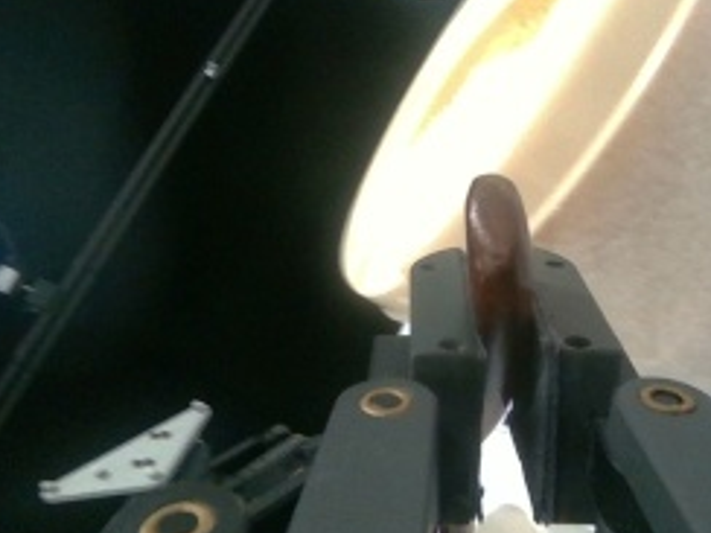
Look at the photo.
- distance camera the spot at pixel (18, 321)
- 111.7 cm
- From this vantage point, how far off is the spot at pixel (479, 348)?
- 8.0 cm
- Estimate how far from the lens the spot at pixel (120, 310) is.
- 116.9 cm
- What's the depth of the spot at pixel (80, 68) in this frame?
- 120.8 cm
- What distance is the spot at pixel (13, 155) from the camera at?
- 114.9 cm
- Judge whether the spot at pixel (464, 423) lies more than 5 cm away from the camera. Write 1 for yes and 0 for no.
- 1
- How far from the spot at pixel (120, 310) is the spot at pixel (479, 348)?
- 117.0 cm
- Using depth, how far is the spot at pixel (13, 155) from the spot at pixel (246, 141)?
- 39.7 cm
